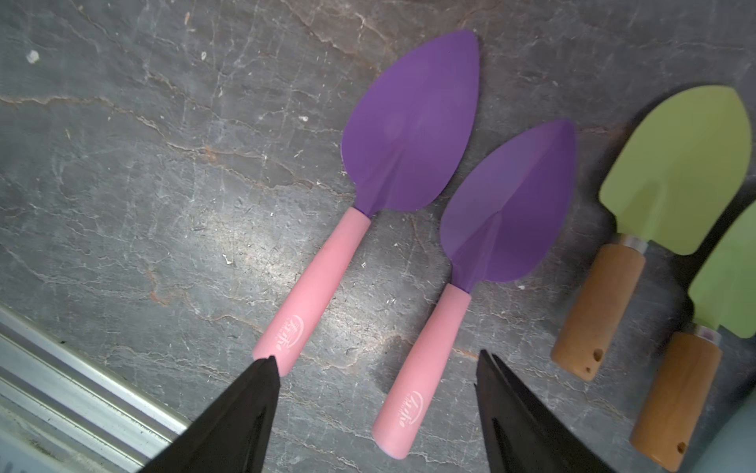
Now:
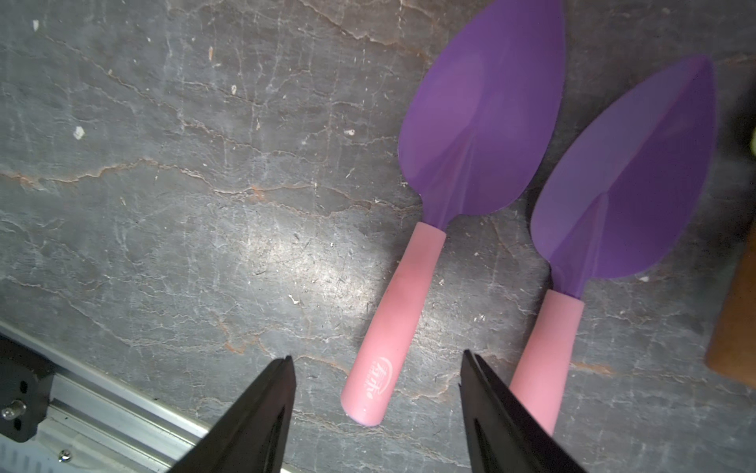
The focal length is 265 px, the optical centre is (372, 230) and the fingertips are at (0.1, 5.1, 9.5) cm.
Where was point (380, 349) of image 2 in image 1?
[295, 308]
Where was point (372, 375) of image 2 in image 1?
[284, 330]
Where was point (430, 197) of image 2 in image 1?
[363, 189]
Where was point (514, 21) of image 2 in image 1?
[446, 61]
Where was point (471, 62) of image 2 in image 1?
[410, 84]
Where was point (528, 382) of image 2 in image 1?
[419, 361]
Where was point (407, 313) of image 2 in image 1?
[326, 281]
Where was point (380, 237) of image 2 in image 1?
[316, 215]
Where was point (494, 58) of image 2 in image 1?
[428, 86]
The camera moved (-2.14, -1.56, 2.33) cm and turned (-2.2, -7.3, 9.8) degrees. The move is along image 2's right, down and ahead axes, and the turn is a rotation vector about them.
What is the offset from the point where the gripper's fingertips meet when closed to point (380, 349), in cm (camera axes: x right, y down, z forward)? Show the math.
Same point in image 1: (295, 308)
Lens distortion: small
Without the rotation = (295, 308) rotated by (2.2, 7.3, -9.8) degrees = (344, 304)
Parallax in y = 304 − 349 = -45 px
Pixels from centre = 304 − 230 = 74 px
Depth = (focal length × move down − pixels from centre × move ahead) / parallax = (265 × (-1.56) − 74 × 2.33) / (-45) = (-413.4 − 172.42) / (-45) = -585.82 / (-45) = 13.0 cm
Right of the camera ≈ 0.4 cm
Down from the camera ≈ 5.5 cm
From the fingertips = (right, down, depth) − fingertips = (0.4, 5.5, 13.0) − (0.1, 5.1, 9.5) = (0.3, 0.4, 3.5) cm
Would closing now pinch that exact spot? no
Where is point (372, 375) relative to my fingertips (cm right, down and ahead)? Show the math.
Same point in image 1: (284, 330)
Lens distortion: small
Without the rotation = (284, 330) rotated by (2.2, 7.3, -9.8) degrees = (337, 326)
Parallax in y = 326 − 375 = -49 px
Pixels from centre = 326 − 230 = 96 px
Depth = (focal length × move down − pixels from centre × move ahead) / parallax = (265 × (-1.56) − 96 × 2.33) / (-49) = (-413.4 − 223.68) / (-49) = -637.08 / (-49) = 13.0 cm
Right of the camera ≈ 0.0 cm
Down from the camera ≈ 6.7 cm
From the fingertips = (right, down, depth) − fingertips = (0.0, 6.7, 13.0) − (0.1, 5.1, 9.5) = (-0.1, 1.6, 3.5) cm
Would closing now pinch that exact spot? no
